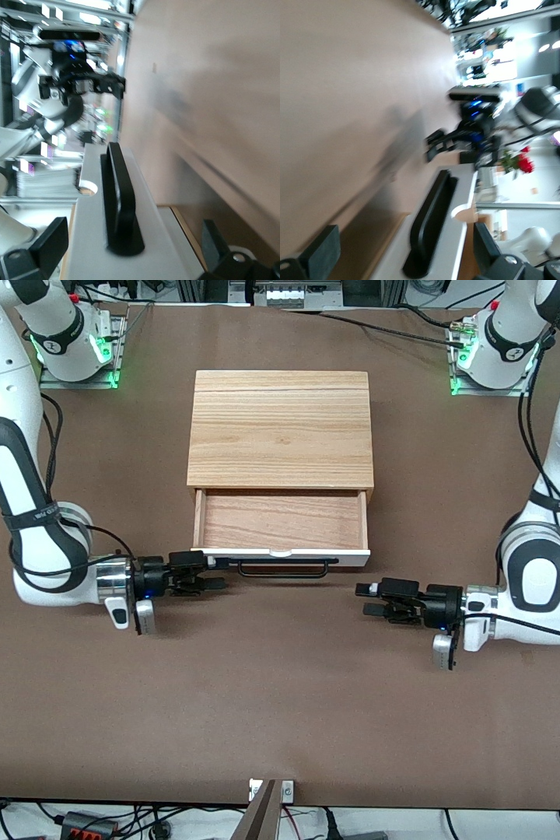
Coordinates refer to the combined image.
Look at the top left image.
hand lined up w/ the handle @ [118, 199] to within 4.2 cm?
yes
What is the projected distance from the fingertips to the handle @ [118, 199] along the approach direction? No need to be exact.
2 cm
